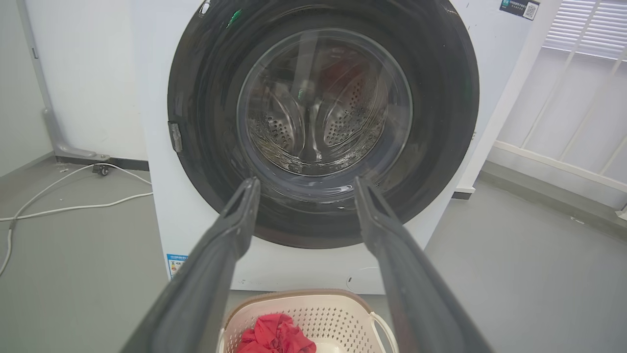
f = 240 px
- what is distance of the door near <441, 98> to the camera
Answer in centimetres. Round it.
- Estimated at 38 cm.
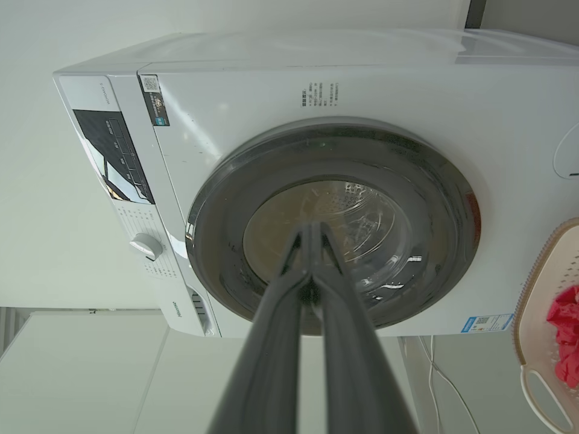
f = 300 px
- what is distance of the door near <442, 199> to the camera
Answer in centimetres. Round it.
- Estimated at 43 cm.
